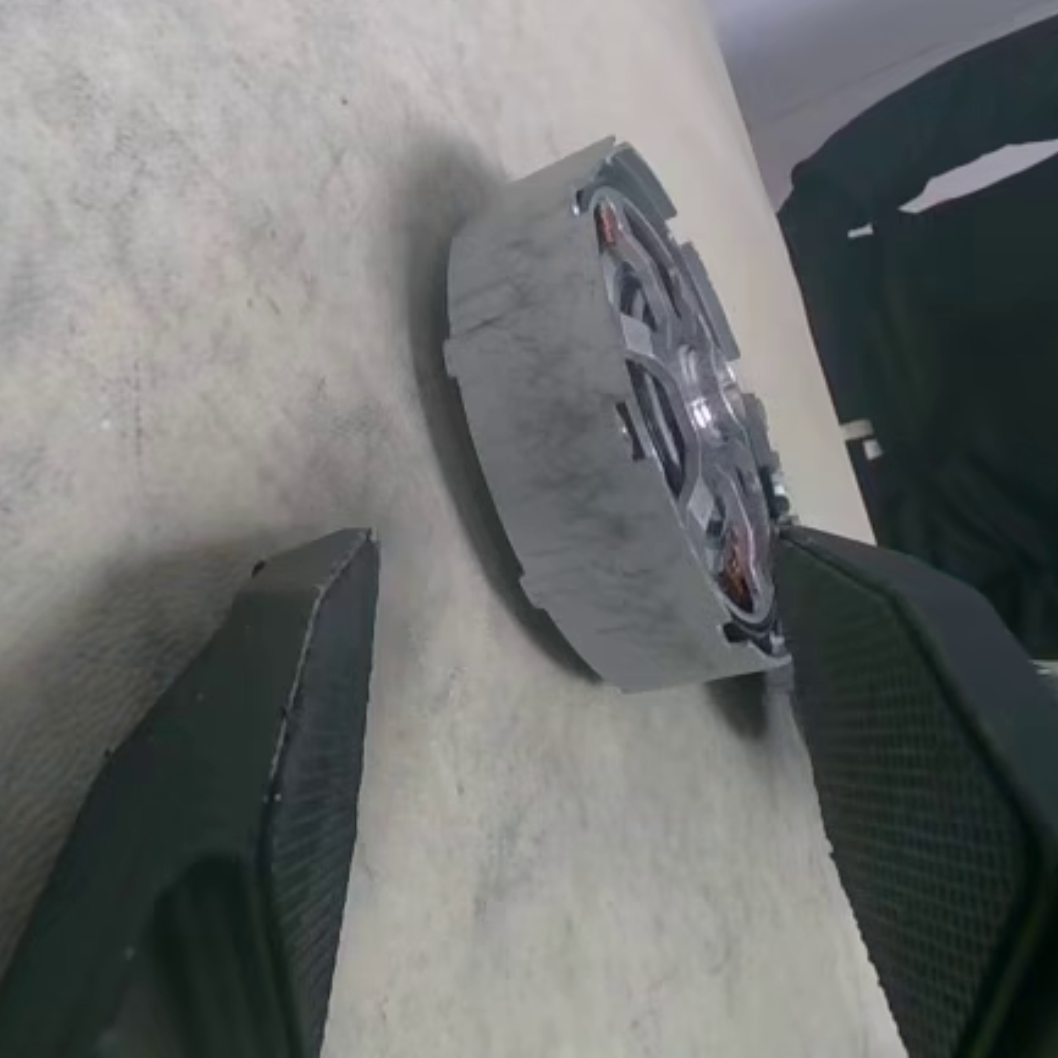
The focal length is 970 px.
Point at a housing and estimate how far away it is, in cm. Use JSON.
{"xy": [626, 472], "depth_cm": 13.3}
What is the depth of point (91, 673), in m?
0.077
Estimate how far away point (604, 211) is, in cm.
14.8
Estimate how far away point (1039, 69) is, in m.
0.828
